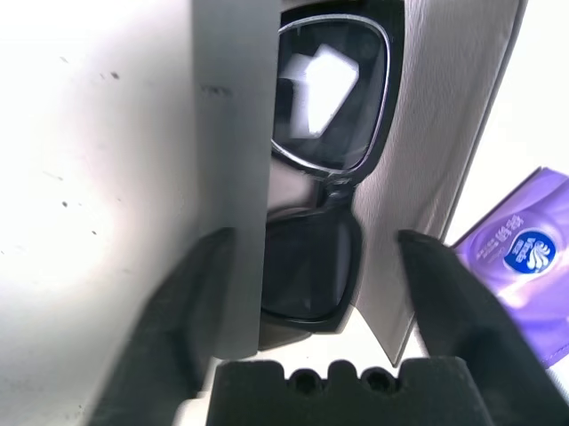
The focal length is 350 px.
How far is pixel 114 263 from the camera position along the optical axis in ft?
0.451

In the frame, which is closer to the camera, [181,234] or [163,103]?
[163,103]

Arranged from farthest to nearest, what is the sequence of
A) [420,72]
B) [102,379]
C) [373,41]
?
[102,379] > [420,72] > [373,41]

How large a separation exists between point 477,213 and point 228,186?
0.182m

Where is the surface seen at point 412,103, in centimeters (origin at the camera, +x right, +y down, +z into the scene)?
(5.0, -4.1, 13.3)

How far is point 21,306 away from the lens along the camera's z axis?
0.427 ft

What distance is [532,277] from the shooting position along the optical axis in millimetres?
193

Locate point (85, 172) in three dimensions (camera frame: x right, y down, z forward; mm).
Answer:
(-66, -13, 117)

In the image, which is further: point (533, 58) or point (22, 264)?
point (533, 58)

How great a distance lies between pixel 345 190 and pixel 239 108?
1.88 inches

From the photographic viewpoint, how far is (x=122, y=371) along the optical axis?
64 millimetres

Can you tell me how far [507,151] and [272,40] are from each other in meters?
0.179

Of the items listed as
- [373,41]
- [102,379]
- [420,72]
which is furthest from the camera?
[102,379]

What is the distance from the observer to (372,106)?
0.115 metres

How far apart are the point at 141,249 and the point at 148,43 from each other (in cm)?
7.7

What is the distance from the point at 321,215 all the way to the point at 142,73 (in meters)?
0.077

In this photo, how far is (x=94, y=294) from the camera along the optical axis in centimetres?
14.1

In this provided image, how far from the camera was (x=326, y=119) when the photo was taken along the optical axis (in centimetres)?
11.5

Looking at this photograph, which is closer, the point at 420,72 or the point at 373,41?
the point at 373,41

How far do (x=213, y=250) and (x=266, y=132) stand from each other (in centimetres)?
3.9

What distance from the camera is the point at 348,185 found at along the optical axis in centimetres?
12.5

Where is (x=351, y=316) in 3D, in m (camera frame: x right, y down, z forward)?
(0.045, 0.067, 0.224)

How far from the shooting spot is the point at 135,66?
0.108m
